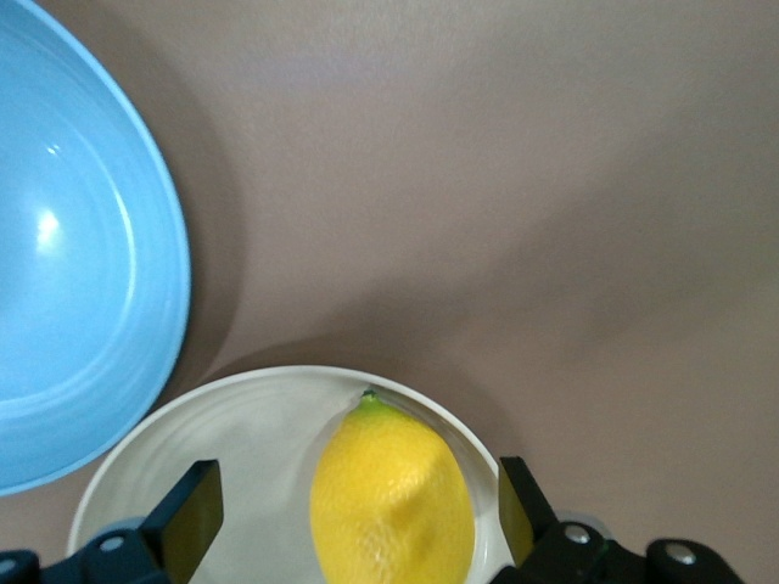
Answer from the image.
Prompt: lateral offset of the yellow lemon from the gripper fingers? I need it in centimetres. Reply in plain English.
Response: The horizontal offset in the image from the tool tip to the yellow lemon is 1.0 centimetres to the right.

